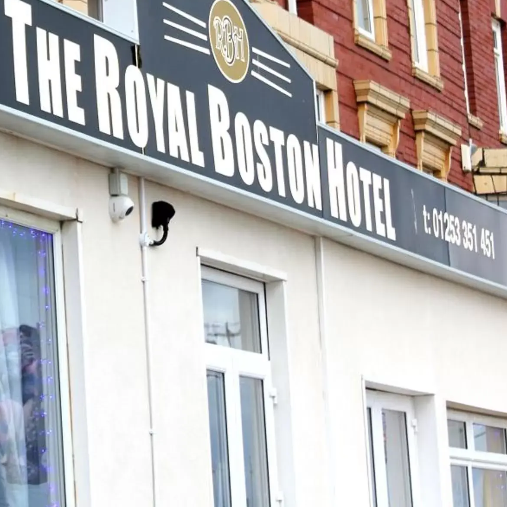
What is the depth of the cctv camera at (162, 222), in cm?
1676.6
